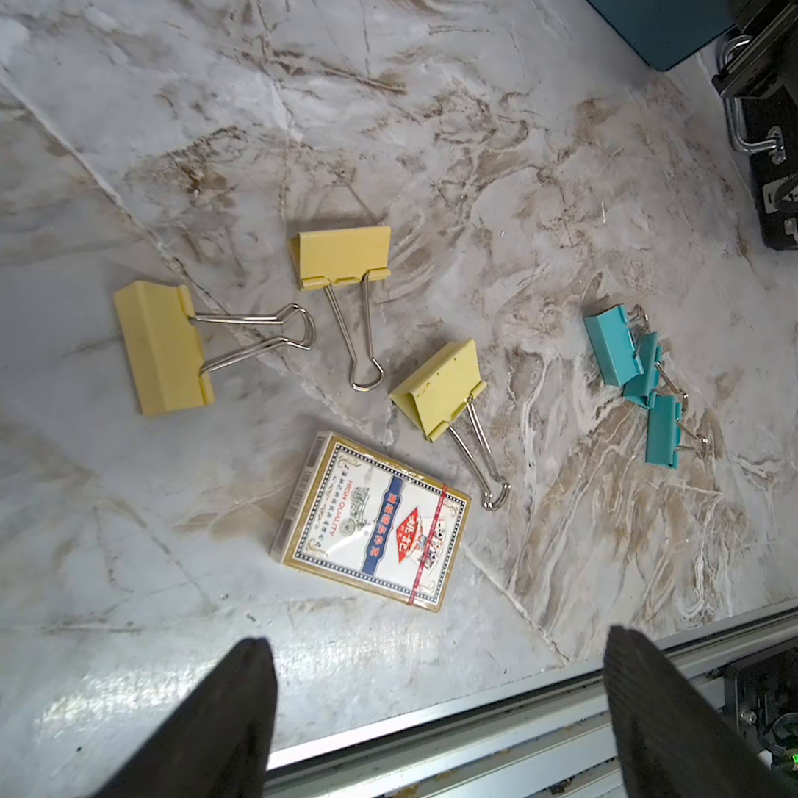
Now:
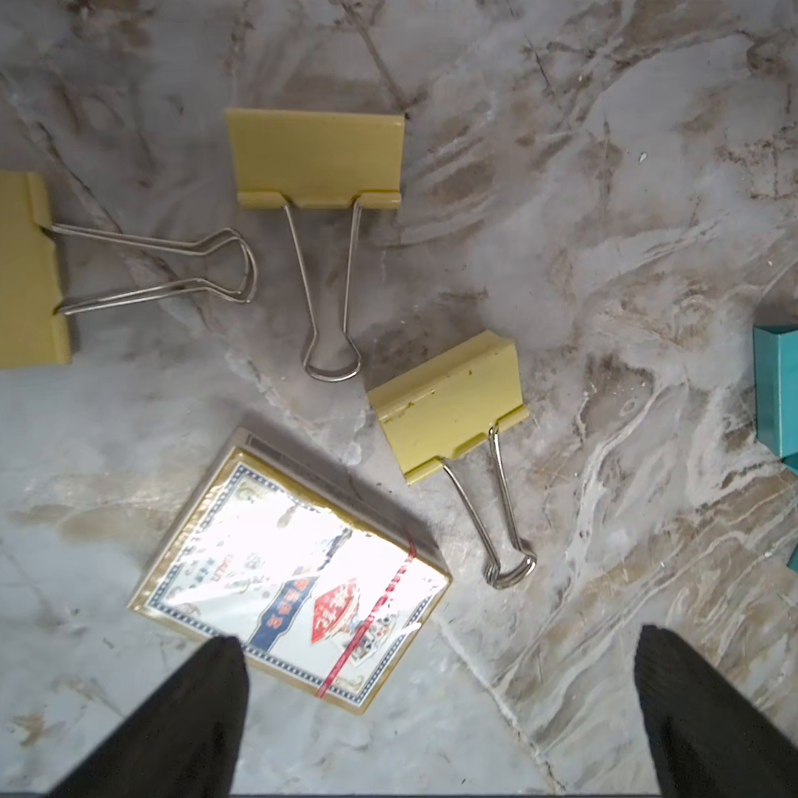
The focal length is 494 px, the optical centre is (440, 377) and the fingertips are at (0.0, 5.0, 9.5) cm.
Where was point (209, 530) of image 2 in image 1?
[325, 493]
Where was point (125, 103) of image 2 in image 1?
[224, 240]
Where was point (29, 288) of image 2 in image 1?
[185, 357]
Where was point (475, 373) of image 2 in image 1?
[456, 359]
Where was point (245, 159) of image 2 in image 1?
[305, 261]
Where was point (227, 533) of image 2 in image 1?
[336, 493]
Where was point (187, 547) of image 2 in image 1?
[313, 508]
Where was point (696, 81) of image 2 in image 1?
[517, 191]
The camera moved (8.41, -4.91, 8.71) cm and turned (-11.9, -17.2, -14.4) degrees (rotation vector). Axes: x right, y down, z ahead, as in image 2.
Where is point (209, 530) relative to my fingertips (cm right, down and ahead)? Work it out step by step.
Same point in image 1: (325, 493)
Lens distortion: small
Corrected for the turn = (325, 493) rotated by (11.9, 17.2, 14.4) degrees = (464, 375)
Disparity in x = 464 - 209 = 255 px
Pixels from centre = 464 - 440 = 24 px
Depth = (focal length * move right - pixels from centre * move ahead) / disparity = (494 * 8.41 - 24 * 8.71) / 255 = (4154.54 - 209.04) / 255 = 3945.5 / 255 = 15.5 cm
Right of the camera ≈ -7.2 cm
Down from the camera ≈ 4.5 cm
Offset = (right, down, depth) - fingertips = (-7.2, 4.5, 15.5) - (0.0, 5.0, 9.5) = (-7.2, -0.5, 6.0) cm
Would closing now pinch that exact spot? no
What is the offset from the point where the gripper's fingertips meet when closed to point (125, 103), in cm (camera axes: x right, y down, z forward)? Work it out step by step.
Same point in image 1: (224, 240)
Lens distortion: small
Corrected for the turn = (224, 240) rotated by (11.9, 17.2, 14.4) degrees = (425, 103)
Disparity in x = 425 - 125 = 300 px
Pixels from centre = 425 - 440 = -15 px
Depth = (focal length * move right - pixels from centre * move ahead) / disparity = (494 * 8.41 - (-15) * 8.71) / 300 = (4154.54 - (-130.65)) / 300 = 4285.19 / 300 = 14.3 cm
Right of the camera ≈ -9.1 cm
Down from the camera ≈ -7.4 cm
Offset = (right, down, depth) - fingertips = (-9.1, -7.4, 14.3) - (0.0, 5.0, 9.5) = (-9.1, -12.4, 4.8) cm
Would closing now pinch that exact spot? no
